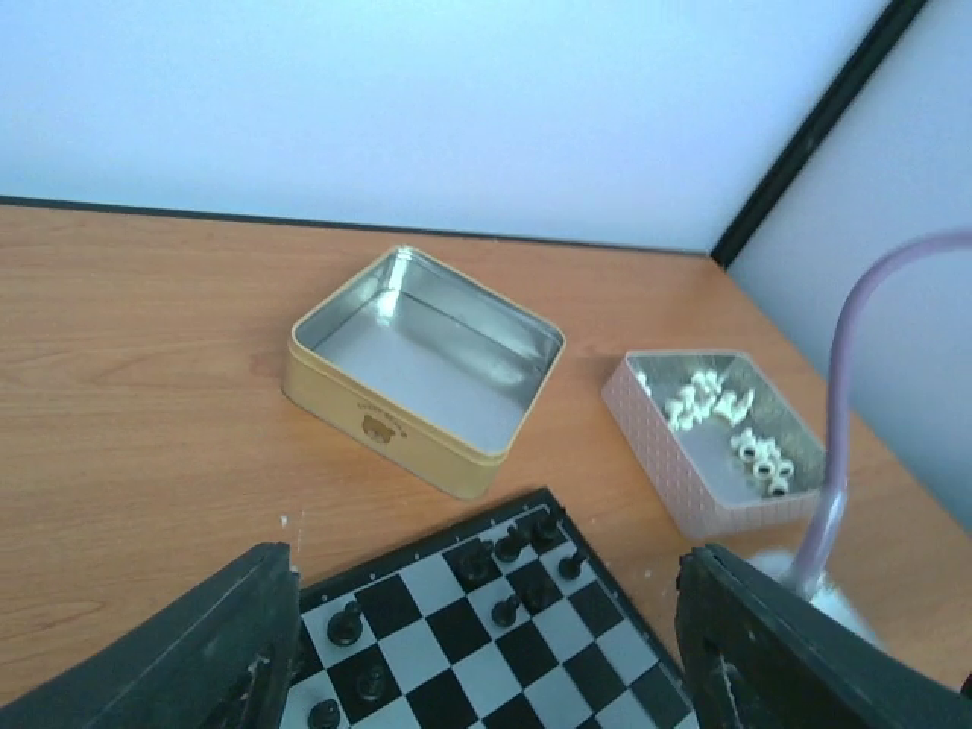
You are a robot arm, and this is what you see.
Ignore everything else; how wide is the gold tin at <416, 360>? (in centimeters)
19.8 centimeters.
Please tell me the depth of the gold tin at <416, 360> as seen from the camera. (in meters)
0.533 meters.
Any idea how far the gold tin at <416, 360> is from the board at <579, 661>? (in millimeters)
278 millimeters.
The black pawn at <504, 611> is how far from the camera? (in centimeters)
36.6 centimeters.
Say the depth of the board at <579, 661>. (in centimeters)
36.6 centimeters.
